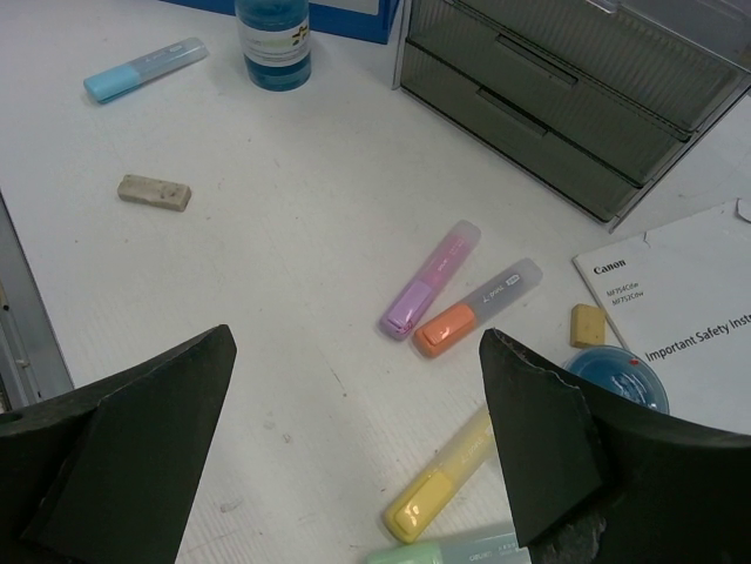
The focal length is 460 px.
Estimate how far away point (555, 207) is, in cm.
41.0
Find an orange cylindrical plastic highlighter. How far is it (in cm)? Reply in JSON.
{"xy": [475, 308], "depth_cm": 34.8}
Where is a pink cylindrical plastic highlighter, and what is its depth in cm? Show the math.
Pixel: (431, 281)
Opposite edges: (418, 271), (441, 289)
Apparent size = sqrt((441 - 418)^2 + (289 - 271)^2) = 29 px
Actual size: about 2.3 cm
Distance = focal length * actual size / apparent size = 460 * 2.3 / 29 = 36.5 cm
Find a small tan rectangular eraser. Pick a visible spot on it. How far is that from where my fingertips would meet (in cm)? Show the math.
Where the fingertips would meet: pixel (356, 340), depth: about 14.9 cm
Small tan rectangular eraser: pixel (154, 192), depth: about 37.3 cm
Forward = object depth - fingertip depth = 37.3 - 14.9 = 22.4 cm
Right of the fingertips: about -17.5 cm
Down from the fingertips: about -9.6 cm
Straight-line distance = sqrt(forward^2 + right^2 + down^2) = sqrt(22.4^2 + (-17.5)^2 + (-9.6)^2) = 30.0 cm
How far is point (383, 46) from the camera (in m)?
0.490
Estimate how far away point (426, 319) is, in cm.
35.1
